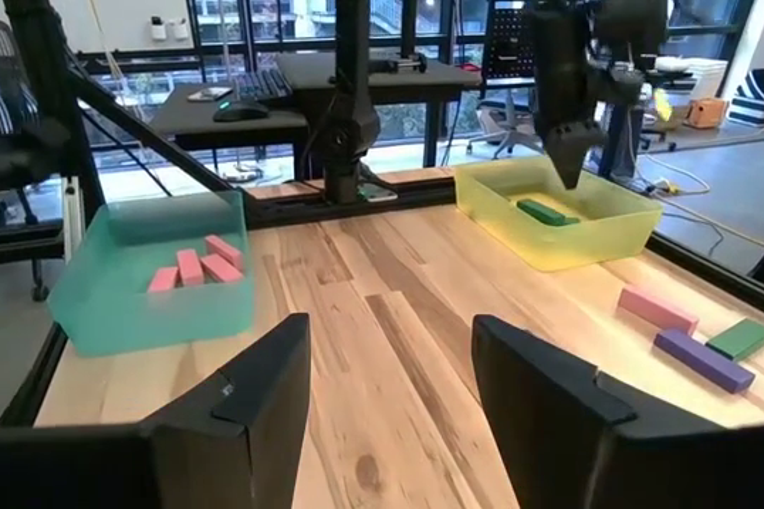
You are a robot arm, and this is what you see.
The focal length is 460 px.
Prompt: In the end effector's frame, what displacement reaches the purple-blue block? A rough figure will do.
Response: 293 mm to the right, then 178 mm down, then 276 mm forward

